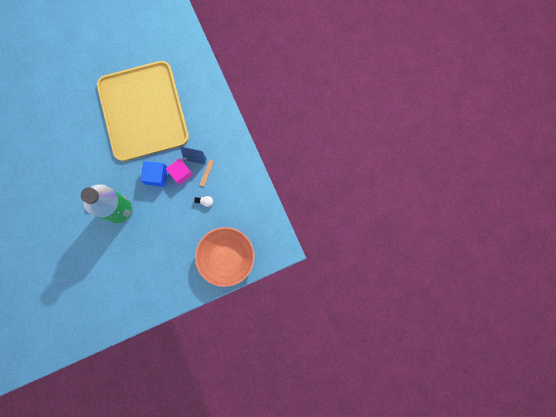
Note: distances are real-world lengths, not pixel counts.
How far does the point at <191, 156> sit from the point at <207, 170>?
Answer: approx. 4.9 cm
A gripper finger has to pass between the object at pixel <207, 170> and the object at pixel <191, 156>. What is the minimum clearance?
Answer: approx. 0.6 cm
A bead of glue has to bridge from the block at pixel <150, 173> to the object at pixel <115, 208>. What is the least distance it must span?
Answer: approx. 4.7 cm
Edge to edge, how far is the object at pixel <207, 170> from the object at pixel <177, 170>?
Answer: approx. 2.3 cm
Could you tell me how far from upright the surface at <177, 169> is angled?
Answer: approx. 90 degrees
